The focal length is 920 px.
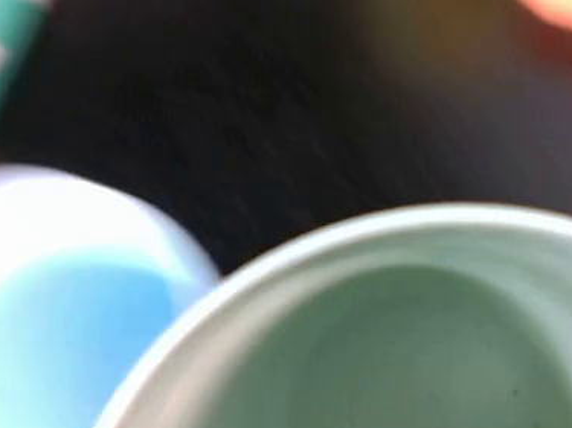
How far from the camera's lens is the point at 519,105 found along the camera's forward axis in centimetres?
30.0

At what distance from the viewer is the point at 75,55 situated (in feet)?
1.09

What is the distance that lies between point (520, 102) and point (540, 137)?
1.4cm

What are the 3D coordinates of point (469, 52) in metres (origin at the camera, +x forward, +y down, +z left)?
(0.307, -0.055, -0.062)

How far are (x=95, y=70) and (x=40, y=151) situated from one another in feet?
0.11

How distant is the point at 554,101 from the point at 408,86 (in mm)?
48

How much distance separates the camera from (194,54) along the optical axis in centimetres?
32.4

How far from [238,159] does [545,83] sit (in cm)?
10.5

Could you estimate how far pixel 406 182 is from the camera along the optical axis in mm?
302

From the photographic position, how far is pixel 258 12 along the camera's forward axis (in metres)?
0.32

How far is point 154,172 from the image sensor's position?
1.040 ft

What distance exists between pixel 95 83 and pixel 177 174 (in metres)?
0.05

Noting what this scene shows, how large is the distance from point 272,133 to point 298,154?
1.2cm

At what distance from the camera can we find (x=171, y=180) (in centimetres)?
31.5

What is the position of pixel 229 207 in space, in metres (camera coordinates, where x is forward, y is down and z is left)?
(0.310, -0.002, 0.019)

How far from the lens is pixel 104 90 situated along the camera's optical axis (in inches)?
12.85

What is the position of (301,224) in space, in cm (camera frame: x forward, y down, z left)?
(30.5, 0.4, -0.5)

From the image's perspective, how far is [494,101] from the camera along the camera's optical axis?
0.30m
